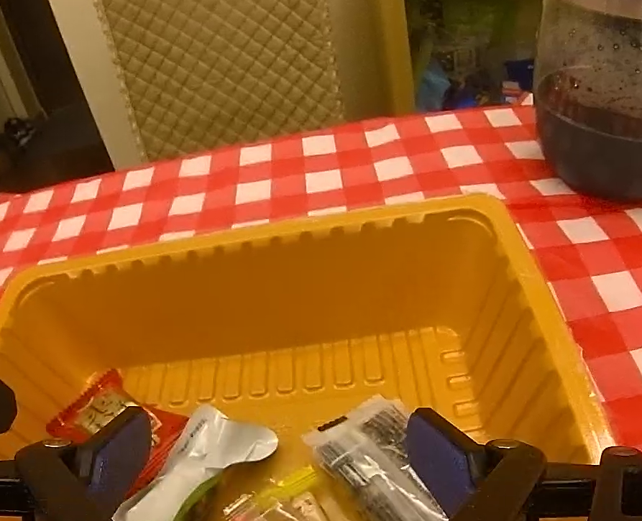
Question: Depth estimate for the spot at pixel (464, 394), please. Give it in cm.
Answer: 25.2

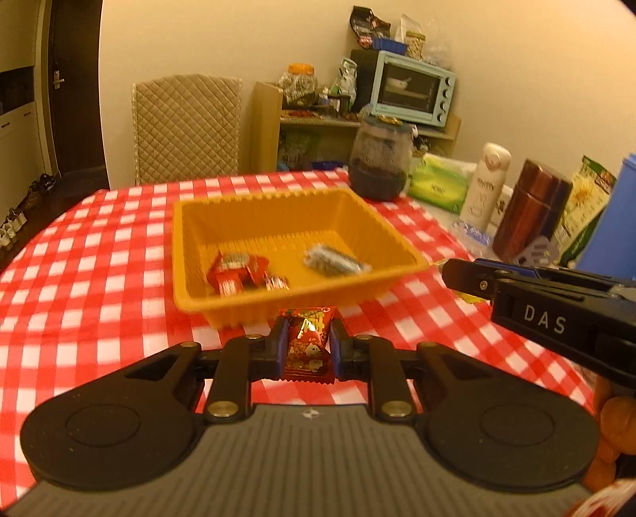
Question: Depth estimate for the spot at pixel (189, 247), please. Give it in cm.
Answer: 34.2

